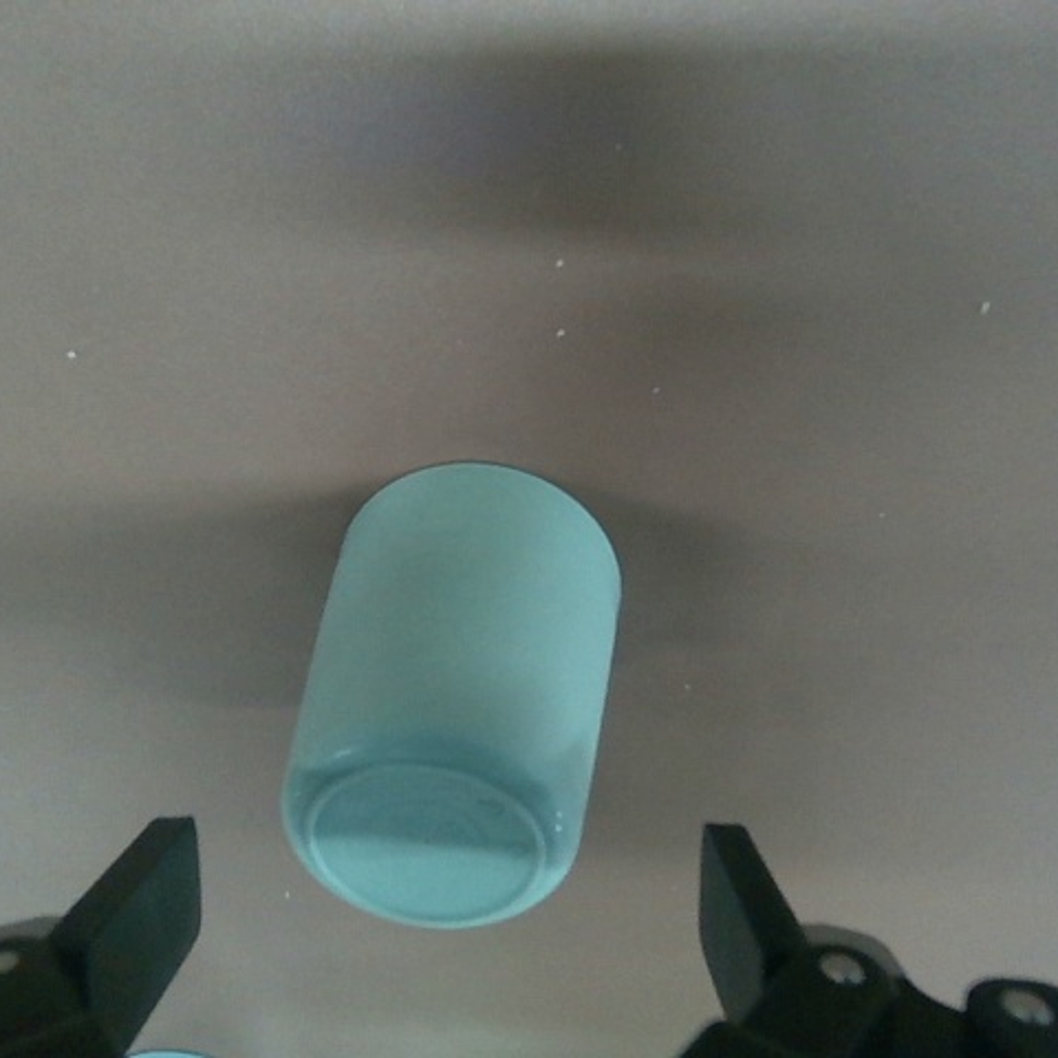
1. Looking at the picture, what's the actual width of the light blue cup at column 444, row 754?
about 6.0cm
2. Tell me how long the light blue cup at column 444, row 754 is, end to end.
about 10.1cm
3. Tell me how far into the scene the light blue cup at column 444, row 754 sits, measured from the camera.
about 14.4cm
